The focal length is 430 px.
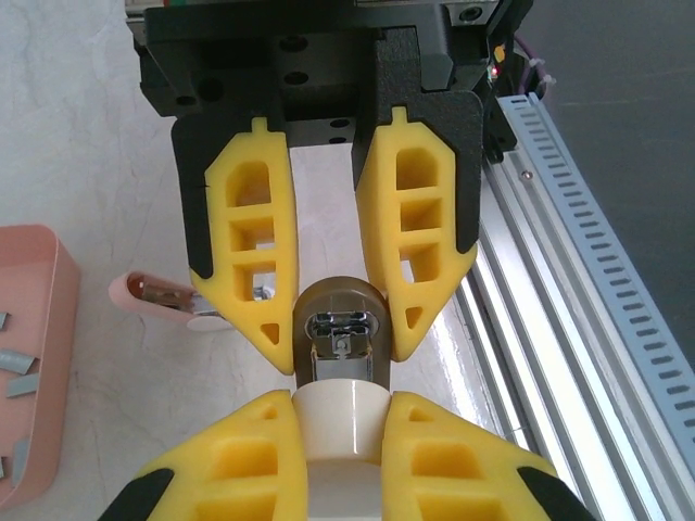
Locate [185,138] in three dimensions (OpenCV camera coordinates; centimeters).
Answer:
(-3.5, -2.8, 9.6)

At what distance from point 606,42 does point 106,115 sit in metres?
0.543

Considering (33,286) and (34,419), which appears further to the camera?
(33,286)

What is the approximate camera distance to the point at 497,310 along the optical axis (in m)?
0.330

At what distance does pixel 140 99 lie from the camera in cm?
41.5

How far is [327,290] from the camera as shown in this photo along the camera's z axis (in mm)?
107

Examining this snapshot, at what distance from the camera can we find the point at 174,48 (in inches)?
3.71

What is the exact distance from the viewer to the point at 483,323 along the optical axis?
327mm

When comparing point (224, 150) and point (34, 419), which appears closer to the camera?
point (224, 150)

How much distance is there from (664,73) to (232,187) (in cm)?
55.2

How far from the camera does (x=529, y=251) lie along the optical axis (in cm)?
35.6

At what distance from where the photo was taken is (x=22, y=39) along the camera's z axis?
1.466 feet

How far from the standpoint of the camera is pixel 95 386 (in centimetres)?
29.1

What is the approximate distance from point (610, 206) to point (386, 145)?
362mm

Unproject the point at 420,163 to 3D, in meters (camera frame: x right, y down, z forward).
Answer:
(0.020, -0.025, 0.108)

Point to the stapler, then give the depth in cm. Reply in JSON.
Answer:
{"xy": [339, 369], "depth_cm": 9.7}

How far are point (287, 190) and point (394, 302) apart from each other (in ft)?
0.129

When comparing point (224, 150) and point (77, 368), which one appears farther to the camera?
point (77, 368)
